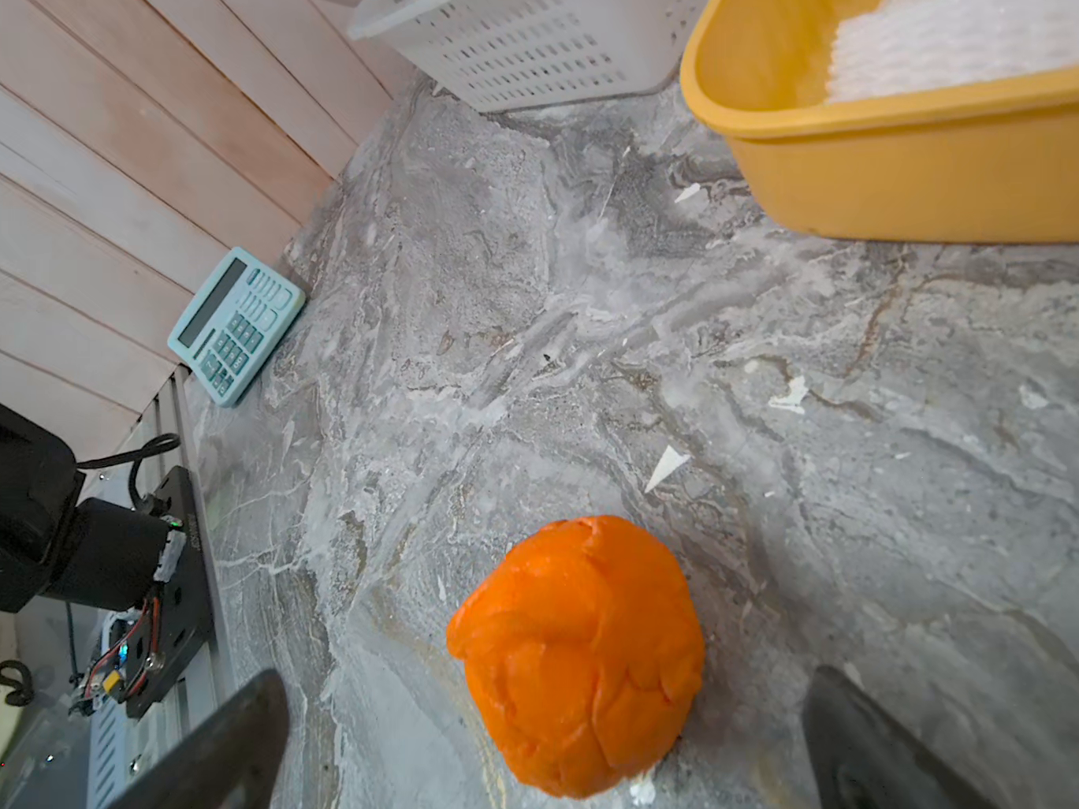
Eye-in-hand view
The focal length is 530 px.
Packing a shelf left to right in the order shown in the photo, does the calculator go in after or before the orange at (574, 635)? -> before
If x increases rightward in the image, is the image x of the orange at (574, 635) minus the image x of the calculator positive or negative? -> positive
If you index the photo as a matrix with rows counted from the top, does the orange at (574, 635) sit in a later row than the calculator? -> yes
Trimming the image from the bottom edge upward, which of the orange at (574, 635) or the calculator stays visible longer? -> the calculator
